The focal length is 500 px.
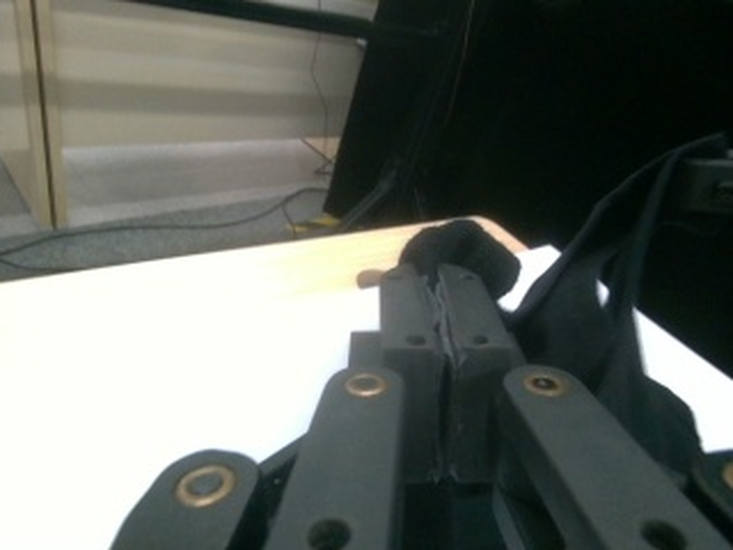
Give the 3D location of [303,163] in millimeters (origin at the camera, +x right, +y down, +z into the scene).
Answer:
(-273, -483, 2164)

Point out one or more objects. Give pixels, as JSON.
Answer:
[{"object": "black garment", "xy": [592, 333]}]

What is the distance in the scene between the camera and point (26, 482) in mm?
229

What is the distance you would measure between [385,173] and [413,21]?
43.9cm

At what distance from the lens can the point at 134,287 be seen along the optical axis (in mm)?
379

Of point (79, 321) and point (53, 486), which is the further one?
point (79, 321)

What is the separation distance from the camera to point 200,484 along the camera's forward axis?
0.056 m

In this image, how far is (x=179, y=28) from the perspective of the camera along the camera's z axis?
4.225ft

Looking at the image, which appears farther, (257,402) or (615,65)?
(615,65)

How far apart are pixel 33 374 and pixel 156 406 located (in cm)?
6.9

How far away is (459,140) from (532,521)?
149.0cm

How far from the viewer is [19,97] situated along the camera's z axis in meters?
1.146

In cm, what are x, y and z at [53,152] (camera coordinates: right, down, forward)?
(-79.0, -31.0, 126.1)

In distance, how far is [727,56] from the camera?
0.966m

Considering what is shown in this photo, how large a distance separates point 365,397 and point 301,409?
9.85 inches

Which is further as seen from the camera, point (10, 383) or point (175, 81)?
point (175, 81)

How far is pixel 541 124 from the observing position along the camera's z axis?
1.292m

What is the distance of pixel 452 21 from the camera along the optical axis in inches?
50.22
